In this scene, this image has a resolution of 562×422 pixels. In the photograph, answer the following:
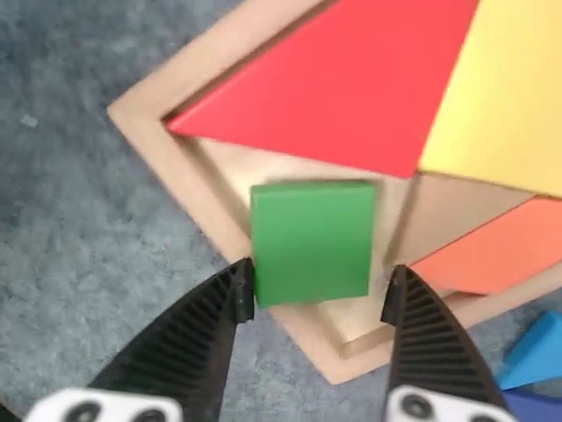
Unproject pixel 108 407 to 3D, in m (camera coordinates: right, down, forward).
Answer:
(-0.033, 0.035, 0.072)

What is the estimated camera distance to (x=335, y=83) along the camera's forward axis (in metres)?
0.102

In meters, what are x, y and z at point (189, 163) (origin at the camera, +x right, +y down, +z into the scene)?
(-0.029, -0.014, 0.114)

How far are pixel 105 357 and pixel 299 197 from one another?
0.104 meters

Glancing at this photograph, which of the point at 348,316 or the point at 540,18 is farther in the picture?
the point at 348,316

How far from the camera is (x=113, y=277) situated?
0.137m

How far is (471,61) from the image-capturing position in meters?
0.099

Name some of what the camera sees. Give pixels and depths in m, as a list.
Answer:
- wooden tray (176,168): 0.114 m
- red triangle (351,79): 0.102 m
- yellow triangle (500,105): 0.104 m
- green square (312,242): 0.118 m

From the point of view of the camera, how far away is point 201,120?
0.107 meters

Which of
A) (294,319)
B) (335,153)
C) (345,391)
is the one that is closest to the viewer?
(335,153)

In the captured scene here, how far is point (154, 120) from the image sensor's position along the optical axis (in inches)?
4.23

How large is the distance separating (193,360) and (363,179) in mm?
69

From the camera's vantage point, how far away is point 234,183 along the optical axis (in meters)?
0.121

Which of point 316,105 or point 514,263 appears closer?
point 316,105

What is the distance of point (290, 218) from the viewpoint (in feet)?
0.375

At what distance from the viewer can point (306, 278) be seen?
0.403ft

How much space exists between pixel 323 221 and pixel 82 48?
81mm
